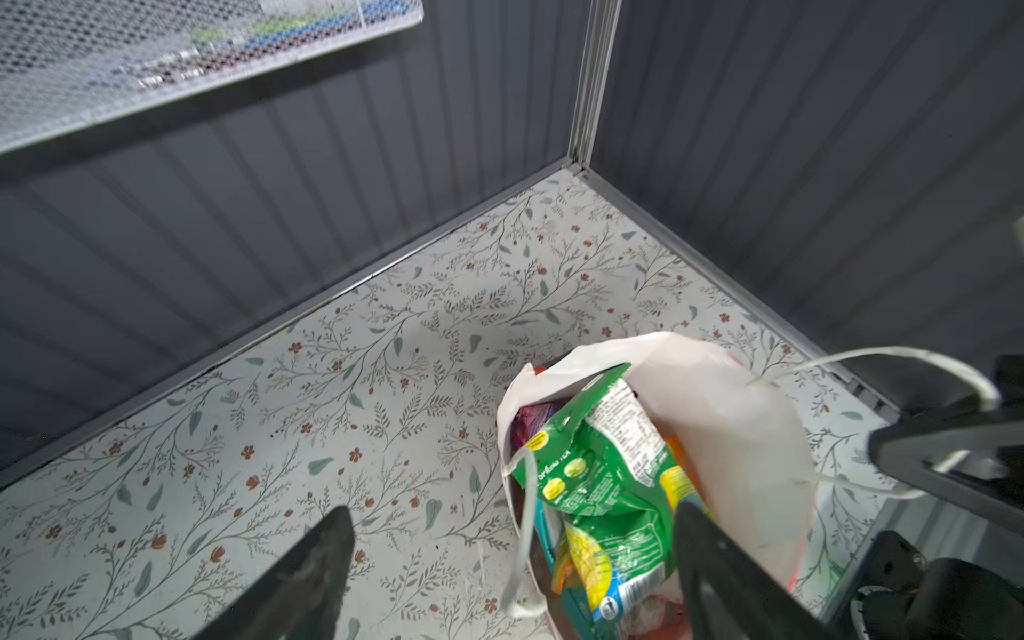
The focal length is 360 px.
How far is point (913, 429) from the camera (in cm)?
16.1
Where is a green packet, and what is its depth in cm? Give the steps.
Pixel: (613, 481)
Edge pixels: (565, 519), (675, 461)
Apparent span = sqrt((675 - 565)^2 + (519 - 461)^2) = 124 px
True span ≈ 9.7 cm
Depth = focal length * true span / apparent span = 360 * 9.7 / 124 = 28.2 cm
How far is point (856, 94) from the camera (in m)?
0.42
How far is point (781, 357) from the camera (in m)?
0.55
